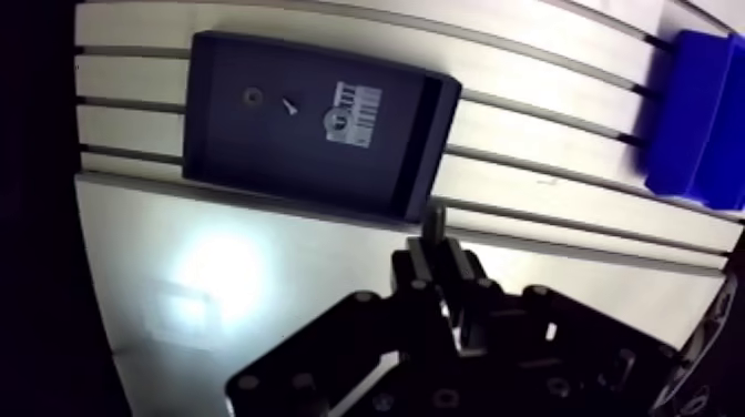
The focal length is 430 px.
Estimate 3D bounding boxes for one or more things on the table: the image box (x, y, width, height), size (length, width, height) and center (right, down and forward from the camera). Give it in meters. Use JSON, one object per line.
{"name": "dark gray tray", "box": [183, 32, 278, 190], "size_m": [0.207, 0.132, 0.026], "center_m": [-0.048, -0.065, 0.335]}

